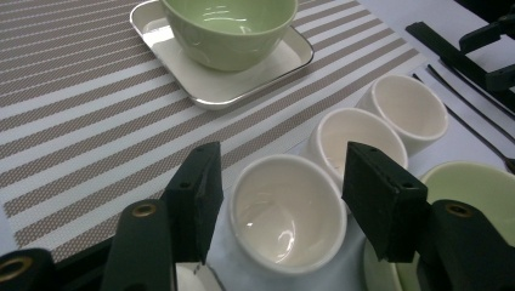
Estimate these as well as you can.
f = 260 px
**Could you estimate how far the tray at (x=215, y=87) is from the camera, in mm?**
251 mm

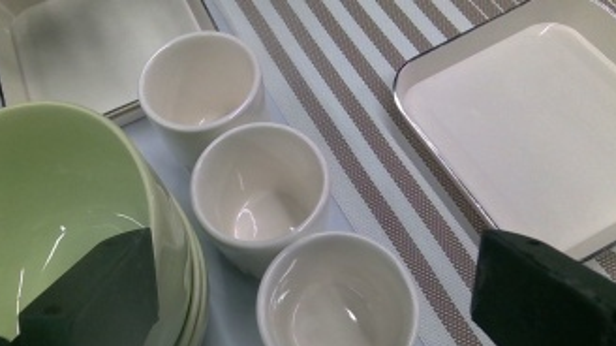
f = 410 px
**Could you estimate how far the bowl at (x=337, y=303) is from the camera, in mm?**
219 mm

